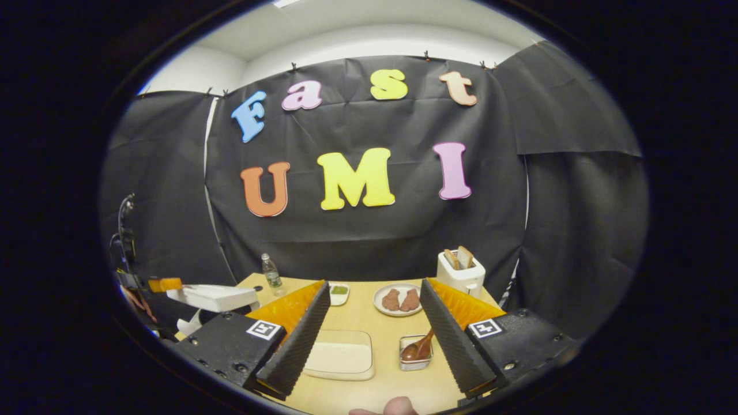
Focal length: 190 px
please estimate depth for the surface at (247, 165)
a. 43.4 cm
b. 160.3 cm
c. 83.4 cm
c.
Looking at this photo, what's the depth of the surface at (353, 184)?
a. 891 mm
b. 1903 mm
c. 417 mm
a.
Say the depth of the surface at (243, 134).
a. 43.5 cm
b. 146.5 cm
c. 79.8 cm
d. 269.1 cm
c.
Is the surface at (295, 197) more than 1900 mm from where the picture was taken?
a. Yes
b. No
b.
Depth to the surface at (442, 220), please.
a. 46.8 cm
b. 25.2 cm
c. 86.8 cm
c.
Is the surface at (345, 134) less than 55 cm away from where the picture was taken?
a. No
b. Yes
a.
